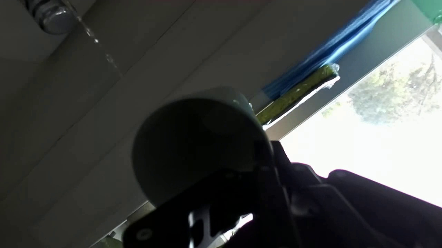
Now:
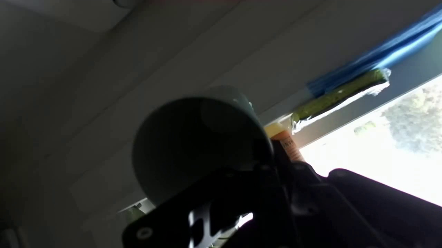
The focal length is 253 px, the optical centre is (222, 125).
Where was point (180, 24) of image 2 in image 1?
[125, 42]
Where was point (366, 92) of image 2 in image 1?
[320, 88]
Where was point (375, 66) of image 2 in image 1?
[323, 63]
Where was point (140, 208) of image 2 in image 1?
[114, 236]
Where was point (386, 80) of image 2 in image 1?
[337, 75]
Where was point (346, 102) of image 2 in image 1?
[303, 100]
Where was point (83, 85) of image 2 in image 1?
[27, 118]
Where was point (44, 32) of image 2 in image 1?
out of view
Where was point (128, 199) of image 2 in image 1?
[99, 232]
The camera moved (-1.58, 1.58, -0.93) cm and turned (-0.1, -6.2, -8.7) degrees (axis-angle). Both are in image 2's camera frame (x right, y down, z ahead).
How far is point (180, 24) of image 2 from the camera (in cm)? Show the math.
In image 1: (125, 42)
Lens distortion: small
With the camera's turn undone = (125, 42) rotated by (0.1, 6.2, 8.7) degrees = (168, 33)
Disparity in x = 168 - 180 = -12 px
Pixels from centre = 168 - 222 = -54 px
Depth = (focal length * move right - pixels from centre * move ahead) / disparity = (253 * (-1.58) - (-54) * (-0.93)) / (-12) = (-399.74 - 50.22) / (-12) = -449.96 / (-12) = 37.5 cm
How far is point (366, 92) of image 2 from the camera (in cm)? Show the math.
In image 1: (320, 88)
Lens distortion: small
With the camera's turn undone = (320, 88) rotated by (0.1, 6.2, 8.7) degrees = (358, 104)
Disparity in y = 104 - 92 = 12 px
Pixels from centre = 104 - 125 = -21 px
Depth = (focal length * move down - pixels from centre * move ahead) / disparity = (253 * 1.58 - (-21) * (-0.93)) / 12 = (399.74 - 19.53) / 12 = 380.21 / 12 = 31.7 cm
